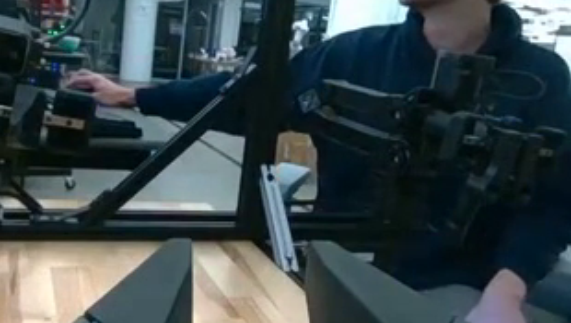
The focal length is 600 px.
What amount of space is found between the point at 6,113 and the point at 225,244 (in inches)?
13.98

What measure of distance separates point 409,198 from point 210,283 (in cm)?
38.6

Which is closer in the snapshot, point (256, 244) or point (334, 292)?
point (334, 292)

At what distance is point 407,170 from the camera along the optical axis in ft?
2.982

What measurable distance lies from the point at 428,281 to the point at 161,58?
14.186ft

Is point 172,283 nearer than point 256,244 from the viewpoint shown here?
Yes

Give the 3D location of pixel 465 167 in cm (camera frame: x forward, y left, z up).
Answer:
(80.1, -22.4, -0.7)

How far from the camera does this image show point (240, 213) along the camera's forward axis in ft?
2.701

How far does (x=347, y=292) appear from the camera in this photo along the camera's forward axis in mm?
85

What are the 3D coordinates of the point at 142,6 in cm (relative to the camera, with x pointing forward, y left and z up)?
(486.8, 119.7, 129.5)

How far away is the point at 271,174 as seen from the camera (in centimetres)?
81.2

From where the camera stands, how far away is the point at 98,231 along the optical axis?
743mm

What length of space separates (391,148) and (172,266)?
84.0 centimetres

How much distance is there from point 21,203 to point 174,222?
208 millimetres

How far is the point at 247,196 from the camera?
0.822 m

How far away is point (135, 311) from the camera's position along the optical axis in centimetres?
7.3

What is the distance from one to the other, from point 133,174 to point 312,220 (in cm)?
26.6

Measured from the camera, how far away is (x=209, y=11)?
496.9cm

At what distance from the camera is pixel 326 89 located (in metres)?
1.052

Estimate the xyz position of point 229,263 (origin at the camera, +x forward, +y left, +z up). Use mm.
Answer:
(732, 71, -124)
